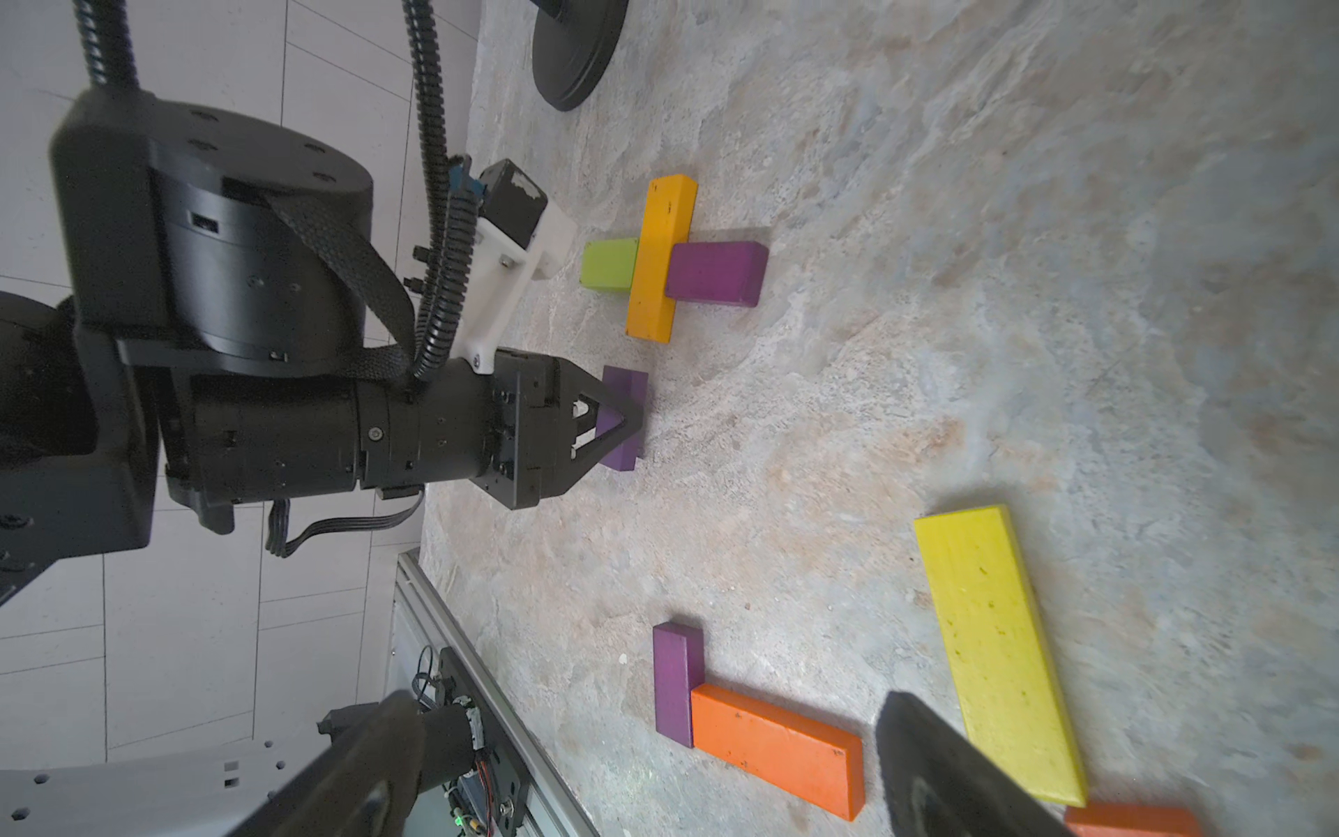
Q: Farther one, the side purple block at pixel <676, 640> or the long yellow block at pixel <1015, 716>? Use a full sentence.
A: Of the side purple block at pixel <676, 640> and the long yellow block at pixel <1015, 716>, the camera is farther from the side purple block.
Q: What is the length of the orange-yellow block at pixel <792, 751> at its widest or tallest, whichever is longer? Use a full sentence.
A: Measured along its longest side, the orange-yellow block at pixel <792, 751> is about 3.6 inches.
Q: From this photo, how wide is the orange-yellow block at pixel <792, 751>? Use a full sentence.
A: Measured across, the orange-yellow block at pixel <792, 751> comes to 1.4 inches.
Q: Estimate how far from the lens the orange-yellow block at pixel <792, 751> is. Use a full sentence.
A: Measured from the camera, the orange-yellow block at pixel <792, 751> is 8.7 inches away.
